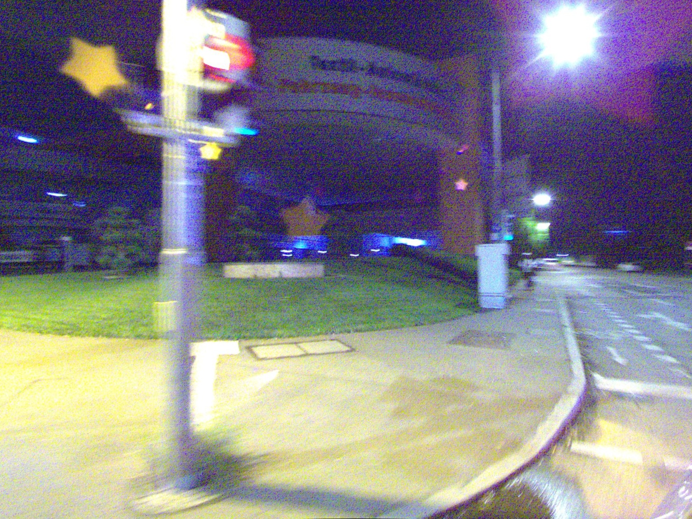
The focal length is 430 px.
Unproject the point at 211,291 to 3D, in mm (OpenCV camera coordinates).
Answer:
(-3089, 709, 10016)

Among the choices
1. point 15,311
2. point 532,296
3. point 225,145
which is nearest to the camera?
point 225,145

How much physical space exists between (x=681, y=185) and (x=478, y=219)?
96.1ft

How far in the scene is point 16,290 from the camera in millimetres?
12268

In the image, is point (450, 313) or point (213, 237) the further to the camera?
point (213, 237)

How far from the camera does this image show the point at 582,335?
8530 millimetres

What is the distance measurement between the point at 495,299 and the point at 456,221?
25822 millimetres

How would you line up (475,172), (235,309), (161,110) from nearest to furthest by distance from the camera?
(161,110), (235,309), (475,172)

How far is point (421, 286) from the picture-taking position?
15667 mm

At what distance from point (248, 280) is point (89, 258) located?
11.3m

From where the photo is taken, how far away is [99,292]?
1112 centimetres

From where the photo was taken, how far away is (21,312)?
9.31 m

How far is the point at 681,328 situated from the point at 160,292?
11.8 meters

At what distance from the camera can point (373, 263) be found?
2046 cm

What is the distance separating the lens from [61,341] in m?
6.85

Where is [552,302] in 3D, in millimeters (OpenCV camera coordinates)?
(6912, 1392, 14137)

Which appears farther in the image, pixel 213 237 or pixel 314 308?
pixel 213 237

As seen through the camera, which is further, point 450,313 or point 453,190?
point 453,190

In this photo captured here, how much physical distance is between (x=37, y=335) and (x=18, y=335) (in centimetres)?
28

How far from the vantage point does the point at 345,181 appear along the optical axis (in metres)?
53.5

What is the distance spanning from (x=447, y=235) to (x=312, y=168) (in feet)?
55.2

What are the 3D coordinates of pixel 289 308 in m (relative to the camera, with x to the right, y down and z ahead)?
(-1.20, 0.99, 9.13)

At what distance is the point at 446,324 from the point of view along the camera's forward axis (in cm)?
906
